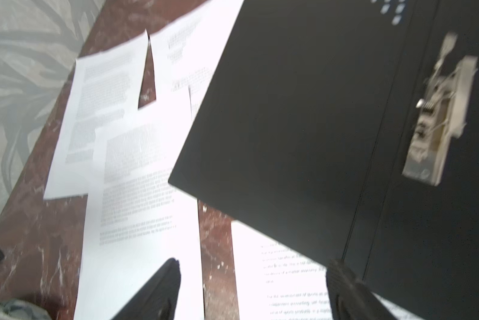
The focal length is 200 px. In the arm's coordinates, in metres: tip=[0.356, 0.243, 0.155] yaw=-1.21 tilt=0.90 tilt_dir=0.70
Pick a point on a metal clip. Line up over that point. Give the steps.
Metal clip: at (442, 107)
Spot straight below the gripper: (298, 249)
Offset right in the picture ≈ 0.148 m
Offset up in the picture ≈ 0.118 m
Picture right, in the arm's axes = (cos(yaw), sin(yaw)) = (cos(-1.21), sin(-1.21)) = (0.353, -0.936)
Picture up, in the arm's axes = (-sin(yaw), cos(yaw)) = (0.936, 0.353)
Move = offset right · picture right + offset up · picture up = 0.148 · (0.353, -0.936) + 0.118 · (0.936, 0.353) = (0.163, -0.097) m
Target = tip + move = (0.356, 0.243) + (0.163, -0.097) = (0.519, 0.146) m
Length of the move = √(0.163² + (-0.097)²) = 0.190 m
Lined up to begin with (within 0.02 m)? 0.190 ≥ 0.02, so no
